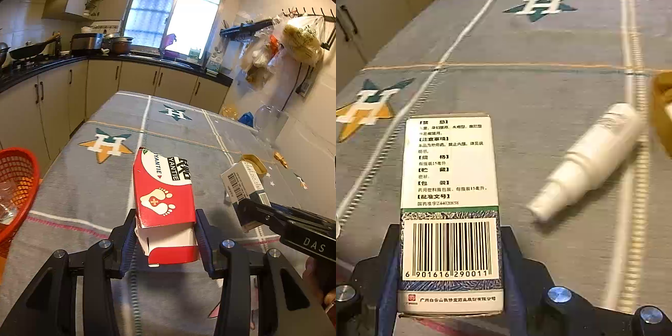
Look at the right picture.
Find the distance between the spot at pixel (528, 163) and the camera. Roughly 22.1 cm.
the depth at the white spray bottle at (591, 157)? Roughly 18.0 cm.
Depth-wise, the white medicine box at (451, 209) or the spot at pixel (577, 288): which comes first? The white medicine box at (451, 209).
Which has the larger distance to the camera, the spot at pixel (367, 53) or the spot at pixel (352, 198)? The spot at pixel (367, 53).
Can you tell how far the spot at pixel (542, 245) is from the camera? Roughly 18.0 cm.
The spot at pixel (347, 19) or the spot at pixel (379, 318), which one's closer? The spot at pixel (379, 318).
